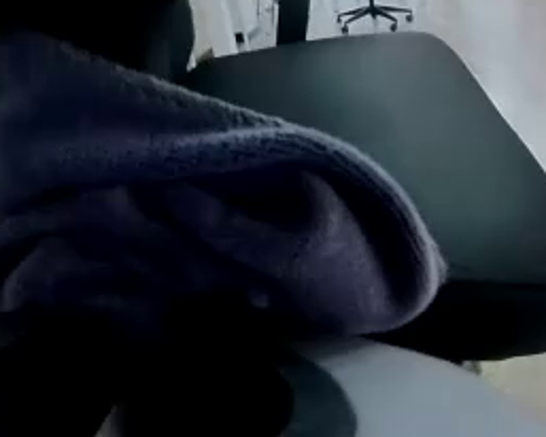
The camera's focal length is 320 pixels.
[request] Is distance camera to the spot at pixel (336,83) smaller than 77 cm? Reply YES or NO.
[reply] YES
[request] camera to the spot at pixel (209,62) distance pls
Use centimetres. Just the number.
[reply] 55.0
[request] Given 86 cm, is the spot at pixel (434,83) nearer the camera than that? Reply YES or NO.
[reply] YES
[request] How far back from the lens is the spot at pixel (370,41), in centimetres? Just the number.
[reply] 47.8
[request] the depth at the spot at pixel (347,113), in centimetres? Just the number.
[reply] 34.5
